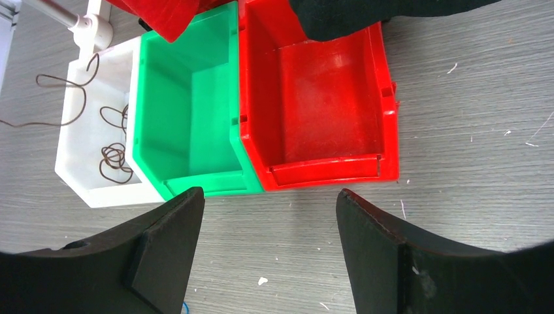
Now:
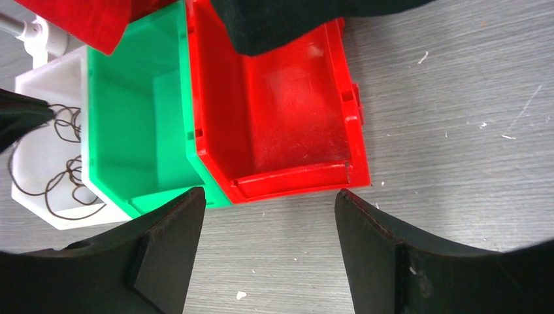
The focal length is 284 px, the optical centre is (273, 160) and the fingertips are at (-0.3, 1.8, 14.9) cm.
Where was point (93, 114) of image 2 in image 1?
[142, 98]
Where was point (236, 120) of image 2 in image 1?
[272, 113]
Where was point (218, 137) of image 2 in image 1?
[259, 125]
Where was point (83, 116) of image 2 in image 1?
[132, 100]
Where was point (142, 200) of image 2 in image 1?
[175, 182]
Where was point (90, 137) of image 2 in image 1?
[136, 118]
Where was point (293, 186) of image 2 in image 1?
[325, 176]
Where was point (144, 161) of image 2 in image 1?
[179, 147]
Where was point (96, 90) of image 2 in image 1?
[146, 77]
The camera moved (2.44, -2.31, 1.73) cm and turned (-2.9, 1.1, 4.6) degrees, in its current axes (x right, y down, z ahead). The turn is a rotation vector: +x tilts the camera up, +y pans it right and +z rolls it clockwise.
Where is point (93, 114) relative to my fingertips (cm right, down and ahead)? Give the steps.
Match in image 1: (142, 98)
Lens distortion: small
With the camera's turn undone = (142, 98) rotated by (2.9, -1.1, -4.6) degrees = (129, 93)
Shift in x = 129 - 93 = 36 px
Pixels from centre = 129 - 273 = -144 px
Depth = (focal length * move right - pixels from centre * move ahead) / shift = (284 * 2.44 - (-144) * 1.73) / 36 = (692.96 - (-249.12)) / 36 = 942.08 / 36 = 26.2 cm
Right of the camera: about -16.8 cm
Down from the camera: about -4.3 cm
Offset = (right, down, depth) - fingertips = (-16.8, -4.3, 26.2) - (-0.3, 1.8, 14.9) = (-16.5, -6.1, 11.3) cm
If I closed now, would that point be between the fingertips? no
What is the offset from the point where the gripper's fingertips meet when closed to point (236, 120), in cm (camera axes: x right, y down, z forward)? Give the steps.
Match in image 1: (272, 113)
Lens distortion: small
With the camera's turn undone = (272, 113) rotated by (2.9, -1.1, -4.6) degrees = (262, 99)
Shift in x = 262 - 236 = 26 px
Pixels from centre = 262 - 273 = -11 px
Depth = (focal length * move right - pixels from centre * move ahead) / shift = (284 * 2.44 - (-11) * 1.73) / 26 = (692.96 - (-19.03)) / 26 = 711.99 / 26 = 27.4 cm
Right of the camera = (x - centre x) * depth / focal length = (236 - 273) * 27.4 / 284 = -3.6 cm
Down from the camera = (y - centre y) * depth / focal length = (120 - 160) * 27.4 / 284 = -3.9 cm
Offset = (right, down, depth) - fingertips = (-3.6, -3.9, 27.4) - (-0.3, 1.8, 14.9) = (-3.3, -5.7, 12.5) cm
If I closed now, would that point be between the fingertips? no
